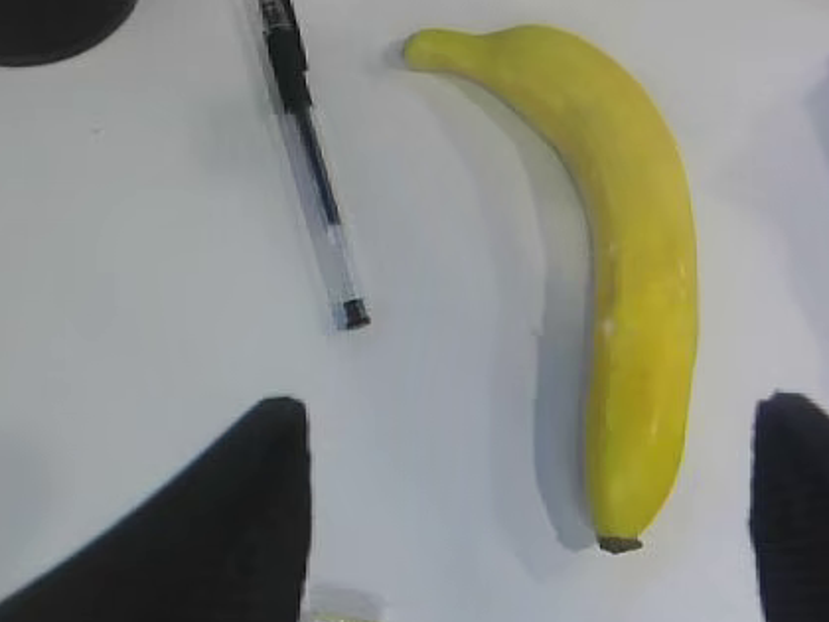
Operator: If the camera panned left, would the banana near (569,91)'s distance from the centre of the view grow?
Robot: Yes.
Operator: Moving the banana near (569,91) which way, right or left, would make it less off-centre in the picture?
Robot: Left.
